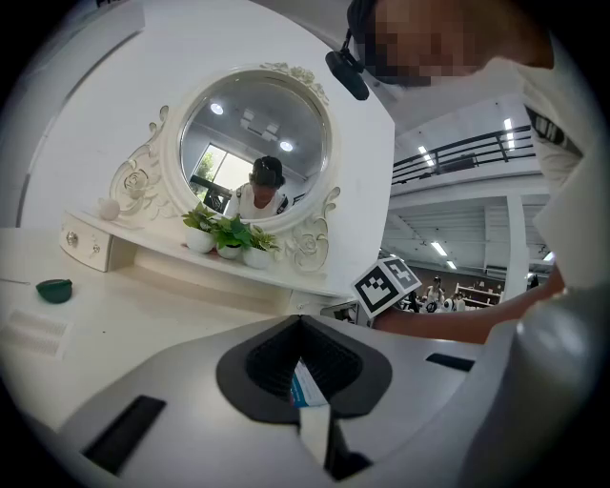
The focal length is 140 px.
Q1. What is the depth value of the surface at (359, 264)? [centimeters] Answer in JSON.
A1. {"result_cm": 60.3}

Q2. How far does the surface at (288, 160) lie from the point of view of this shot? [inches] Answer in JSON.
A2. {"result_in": 16.4}

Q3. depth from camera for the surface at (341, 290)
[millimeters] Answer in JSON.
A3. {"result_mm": 551}

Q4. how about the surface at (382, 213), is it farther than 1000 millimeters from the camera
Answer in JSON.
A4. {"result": false}

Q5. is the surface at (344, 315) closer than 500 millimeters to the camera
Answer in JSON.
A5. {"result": true}

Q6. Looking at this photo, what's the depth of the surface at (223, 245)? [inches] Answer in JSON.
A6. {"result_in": 10.2}

